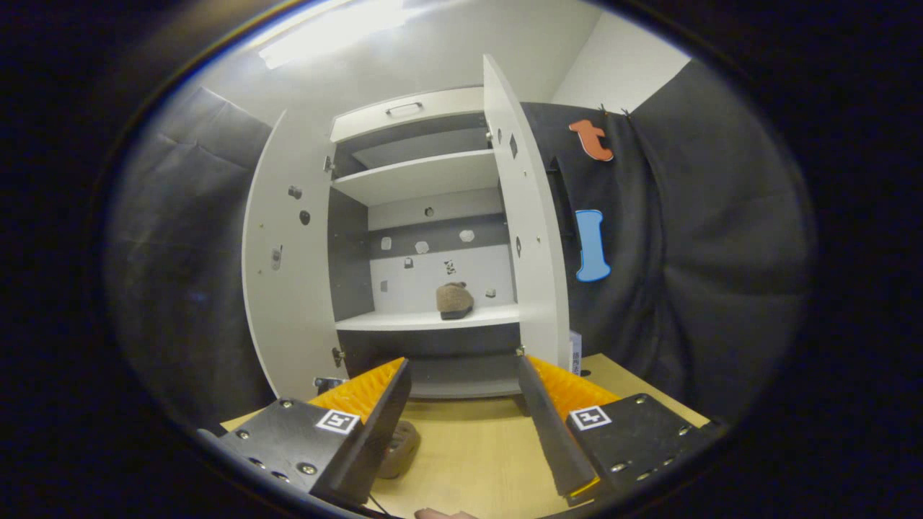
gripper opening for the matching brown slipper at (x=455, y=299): 3.6 inches
